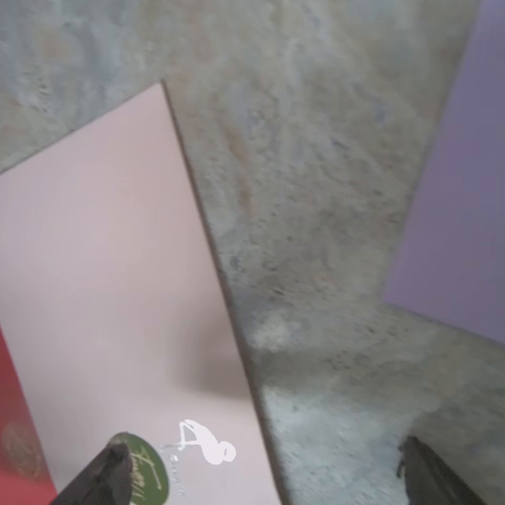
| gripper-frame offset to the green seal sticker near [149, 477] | left: 4.6 cm, down: 5.1 cm and forward: 2.8 cm |
